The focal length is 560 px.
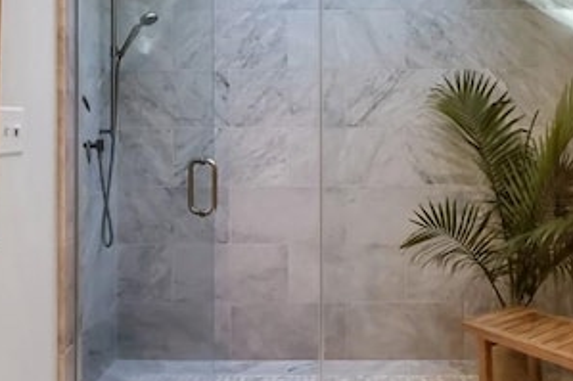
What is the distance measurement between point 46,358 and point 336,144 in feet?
3.91

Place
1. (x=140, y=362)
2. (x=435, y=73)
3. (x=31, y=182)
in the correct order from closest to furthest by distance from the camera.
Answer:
(x=31, y=182)
(x=435, y=73)
(x=140, y=362)

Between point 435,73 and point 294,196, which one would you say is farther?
point 294,196

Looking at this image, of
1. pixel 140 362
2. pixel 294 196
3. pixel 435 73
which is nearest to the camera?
pixel 435 73

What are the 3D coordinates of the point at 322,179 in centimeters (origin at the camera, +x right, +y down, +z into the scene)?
(15, -5, 217)

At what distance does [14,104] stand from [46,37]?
0.27m

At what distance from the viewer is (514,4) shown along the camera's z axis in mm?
1931

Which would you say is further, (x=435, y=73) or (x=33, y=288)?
(x=435, y=73)

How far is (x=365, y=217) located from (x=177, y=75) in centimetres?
107

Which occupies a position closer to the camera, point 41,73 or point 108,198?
point 41,73

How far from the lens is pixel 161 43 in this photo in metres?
2.46

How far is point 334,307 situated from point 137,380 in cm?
87

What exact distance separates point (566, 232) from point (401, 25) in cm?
97

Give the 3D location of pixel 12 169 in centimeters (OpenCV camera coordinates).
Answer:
(-72, -7, 157)

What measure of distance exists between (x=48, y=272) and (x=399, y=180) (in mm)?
1234

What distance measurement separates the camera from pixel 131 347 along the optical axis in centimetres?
245

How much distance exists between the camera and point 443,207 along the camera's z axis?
208cm

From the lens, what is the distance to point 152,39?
2413 mm

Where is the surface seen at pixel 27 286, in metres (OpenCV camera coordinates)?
(-0.72, 0.26, 1.68)

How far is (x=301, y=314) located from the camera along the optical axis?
2.97 m

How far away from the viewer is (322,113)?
84.9 inches

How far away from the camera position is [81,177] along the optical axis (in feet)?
6.53

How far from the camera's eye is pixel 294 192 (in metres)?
2.99
